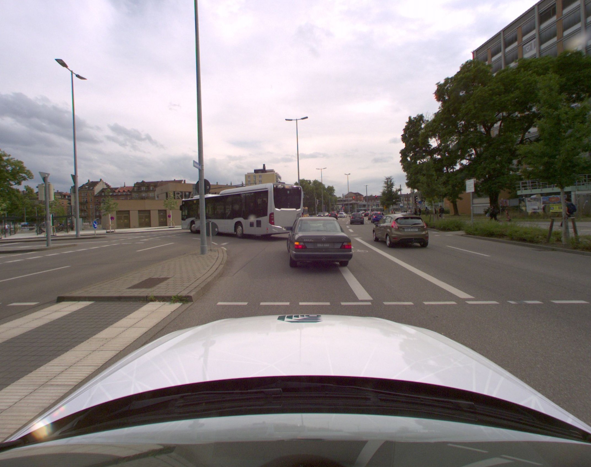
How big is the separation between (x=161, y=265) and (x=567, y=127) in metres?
15.1

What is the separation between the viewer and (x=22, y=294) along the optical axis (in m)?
5.36

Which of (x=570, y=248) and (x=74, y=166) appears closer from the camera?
(x=570, y=248)

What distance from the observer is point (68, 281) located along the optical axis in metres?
6.36

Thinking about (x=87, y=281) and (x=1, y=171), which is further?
(x=1, y=171)

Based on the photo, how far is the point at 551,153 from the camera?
1009cm

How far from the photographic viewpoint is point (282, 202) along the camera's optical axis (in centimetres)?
1463

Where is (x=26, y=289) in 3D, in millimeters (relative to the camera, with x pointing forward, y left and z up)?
(5703, 5652, -1143)

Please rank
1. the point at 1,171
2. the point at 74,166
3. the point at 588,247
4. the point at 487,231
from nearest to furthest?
the point at 588,247 < the point at 487,231 < the point at 74,166 < the point at 1,171

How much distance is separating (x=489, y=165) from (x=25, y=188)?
9766 centimetres

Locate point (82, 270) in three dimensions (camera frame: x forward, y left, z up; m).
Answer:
(7.60, 5.99, -0.99)

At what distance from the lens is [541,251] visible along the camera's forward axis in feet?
32.1

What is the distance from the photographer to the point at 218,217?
19.0 metres

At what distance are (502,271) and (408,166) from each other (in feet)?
122

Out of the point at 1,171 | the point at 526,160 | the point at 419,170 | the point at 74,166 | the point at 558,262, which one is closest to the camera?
the point at 558,262

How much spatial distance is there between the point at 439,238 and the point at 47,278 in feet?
52.8

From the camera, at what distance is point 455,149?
104 feet

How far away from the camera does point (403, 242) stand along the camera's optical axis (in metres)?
10.7

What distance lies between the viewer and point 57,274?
7105mm

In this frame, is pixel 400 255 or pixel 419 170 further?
pixel 419 170

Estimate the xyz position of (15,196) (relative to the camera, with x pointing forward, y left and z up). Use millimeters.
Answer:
(65285, 69187, 9112)

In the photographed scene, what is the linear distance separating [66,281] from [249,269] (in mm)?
4295

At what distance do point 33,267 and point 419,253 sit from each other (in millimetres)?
12637
